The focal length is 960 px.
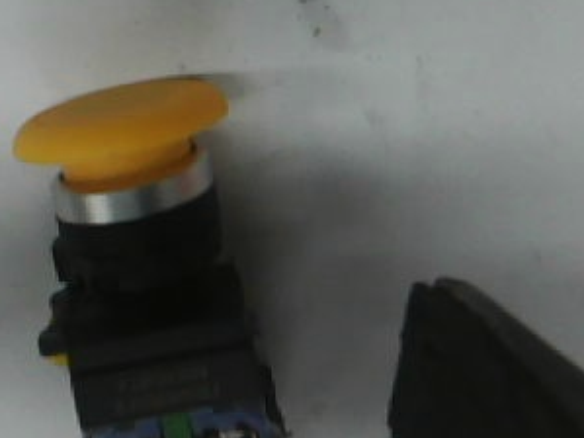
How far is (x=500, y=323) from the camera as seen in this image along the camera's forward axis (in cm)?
10.3

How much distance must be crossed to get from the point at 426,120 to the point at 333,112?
0.018 m

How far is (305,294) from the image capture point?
194 mm

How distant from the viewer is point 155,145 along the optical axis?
15.7 centimetres

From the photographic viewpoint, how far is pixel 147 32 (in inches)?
7.06

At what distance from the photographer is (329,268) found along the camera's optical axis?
0.635ft

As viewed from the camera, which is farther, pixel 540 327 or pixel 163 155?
pixel 540 327

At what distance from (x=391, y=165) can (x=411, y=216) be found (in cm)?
1.1

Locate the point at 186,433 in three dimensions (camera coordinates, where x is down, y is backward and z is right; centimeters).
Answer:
(3.6, -16.8, -1.8)

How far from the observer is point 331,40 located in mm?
184

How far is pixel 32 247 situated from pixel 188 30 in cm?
5.2

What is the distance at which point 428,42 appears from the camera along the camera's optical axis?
0.186 m

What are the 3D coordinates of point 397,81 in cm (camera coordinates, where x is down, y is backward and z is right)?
(-2.7, -18.7, 2.0)

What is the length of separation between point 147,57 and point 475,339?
0.329 feet

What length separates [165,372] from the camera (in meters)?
0.165

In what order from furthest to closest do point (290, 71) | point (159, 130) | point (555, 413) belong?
point (290, 71), point (159, 130), point (555, 413)

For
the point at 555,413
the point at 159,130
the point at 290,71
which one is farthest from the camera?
the point at 290,71

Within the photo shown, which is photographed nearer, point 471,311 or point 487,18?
point 471,311

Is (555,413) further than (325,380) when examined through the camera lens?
No

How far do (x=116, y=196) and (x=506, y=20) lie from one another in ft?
0.275

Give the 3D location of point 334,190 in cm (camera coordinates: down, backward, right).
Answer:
(-0.6, -19.0, 0.8)

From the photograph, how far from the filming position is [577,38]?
0.621 feet
